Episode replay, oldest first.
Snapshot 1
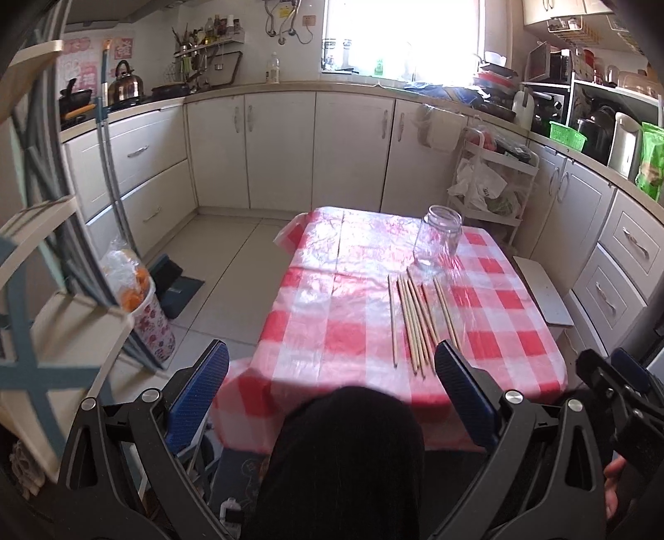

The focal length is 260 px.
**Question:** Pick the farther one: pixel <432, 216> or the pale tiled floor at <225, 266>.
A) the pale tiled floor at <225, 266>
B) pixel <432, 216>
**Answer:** A

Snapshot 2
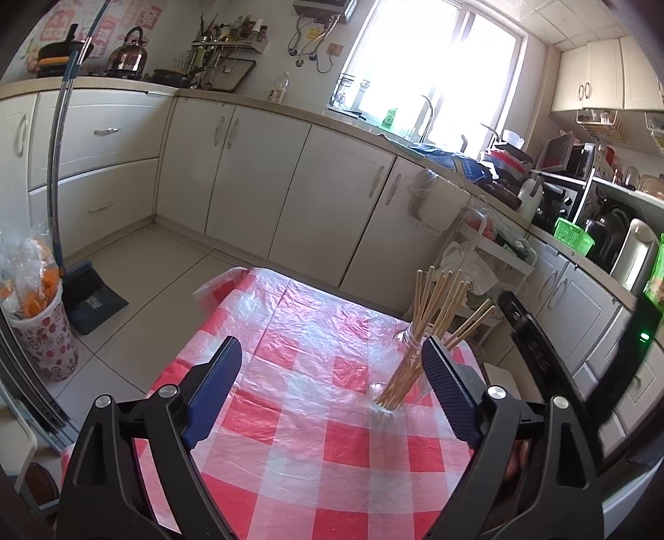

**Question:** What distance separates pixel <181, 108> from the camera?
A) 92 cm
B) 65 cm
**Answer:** A

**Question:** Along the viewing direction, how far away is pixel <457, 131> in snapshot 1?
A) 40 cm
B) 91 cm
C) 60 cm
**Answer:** B

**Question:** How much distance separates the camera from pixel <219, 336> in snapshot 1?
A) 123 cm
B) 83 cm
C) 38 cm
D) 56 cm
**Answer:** B

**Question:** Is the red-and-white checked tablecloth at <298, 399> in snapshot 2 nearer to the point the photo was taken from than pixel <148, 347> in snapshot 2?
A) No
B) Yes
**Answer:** B

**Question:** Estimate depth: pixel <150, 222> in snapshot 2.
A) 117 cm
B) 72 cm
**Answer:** A

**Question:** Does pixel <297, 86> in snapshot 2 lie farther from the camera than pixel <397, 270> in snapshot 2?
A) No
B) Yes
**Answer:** B

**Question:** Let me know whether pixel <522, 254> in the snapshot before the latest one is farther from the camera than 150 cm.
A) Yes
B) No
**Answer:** B

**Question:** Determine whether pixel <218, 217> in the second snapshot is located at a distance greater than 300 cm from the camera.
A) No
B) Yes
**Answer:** A

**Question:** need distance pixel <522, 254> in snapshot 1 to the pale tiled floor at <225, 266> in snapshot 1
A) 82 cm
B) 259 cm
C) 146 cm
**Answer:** C

